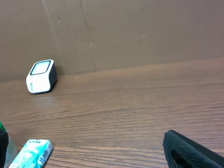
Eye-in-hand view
[request] You're looking through the wrist camera. How would you move to aim straight at the small teal pack located at (32,152)?
[reply] Left 10.8 cm, down 18.2 cm.
[request] How far does the hand need to go straight ahead to be even with the small teal pack located at (32,152)?
[reply] 14.4 cm.
